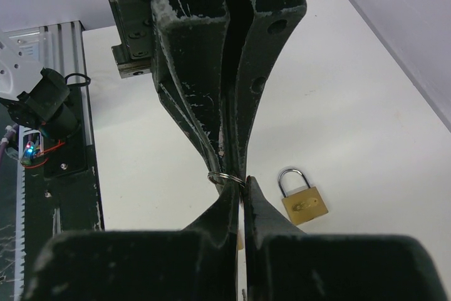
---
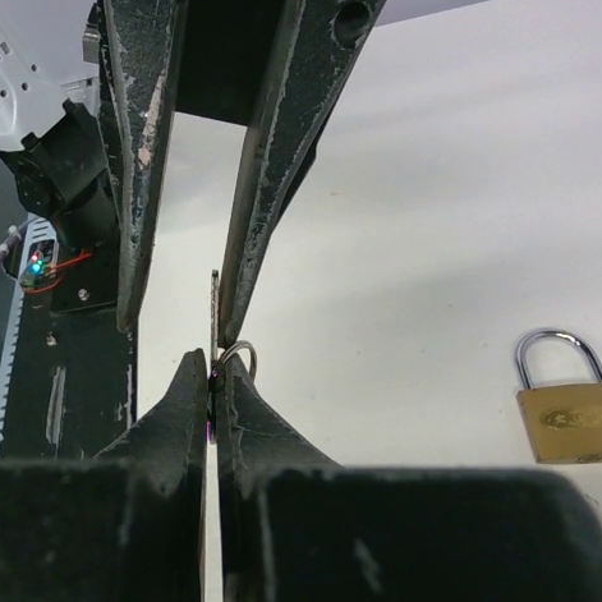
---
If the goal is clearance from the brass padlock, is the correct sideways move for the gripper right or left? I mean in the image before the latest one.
Left

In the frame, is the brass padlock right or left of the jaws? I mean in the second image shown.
Right

